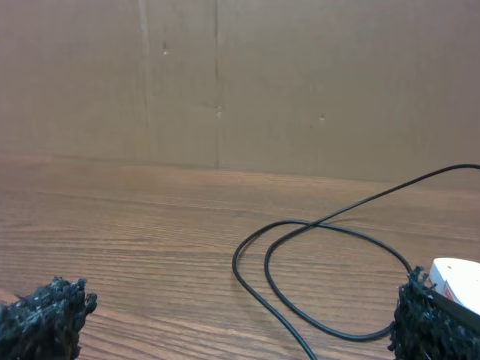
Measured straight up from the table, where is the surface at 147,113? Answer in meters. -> Relative to the table, the height of the surface at 147,113 is 0.105 m.
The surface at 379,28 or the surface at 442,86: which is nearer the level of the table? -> The one that's lower is the surface at 442,86.
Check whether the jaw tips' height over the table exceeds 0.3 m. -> No
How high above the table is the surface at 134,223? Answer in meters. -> Relative to the table, the height of the surface at 134,223 is 0.000 m.
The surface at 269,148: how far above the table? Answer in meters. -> The surface at 269,148 is 0.049 m above the table.
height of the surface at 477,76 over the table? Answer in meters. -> Relative to the table, the height of the surface at 477,76 is 0.193 m.
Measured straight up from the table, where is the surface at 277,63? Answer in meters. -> Measured up from the table, the surface at 277,63 is at 0.204 m.
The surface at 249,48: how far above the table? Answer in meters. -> Relative to the table, the height of the surface at 249,48 is 0.228 m.
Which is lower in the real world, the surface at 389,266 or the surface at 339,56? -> Of the surface at 389,266 and the surface at 339,56, the surface at 389,266 is lower.
